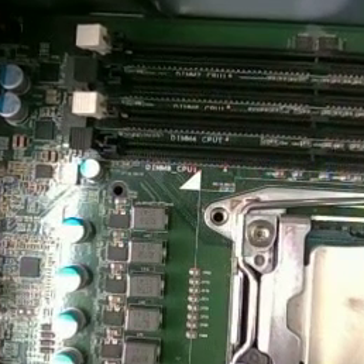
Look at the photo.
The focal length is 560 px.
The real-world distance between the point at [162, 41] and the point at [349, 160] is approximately 69 mm.
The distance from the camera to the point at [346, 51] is 178 mm.
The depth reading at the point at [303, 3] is 176 mm.
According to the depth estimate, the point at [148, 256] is 168 mm from the camera.
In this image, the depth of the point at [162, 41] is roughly 181 mm.
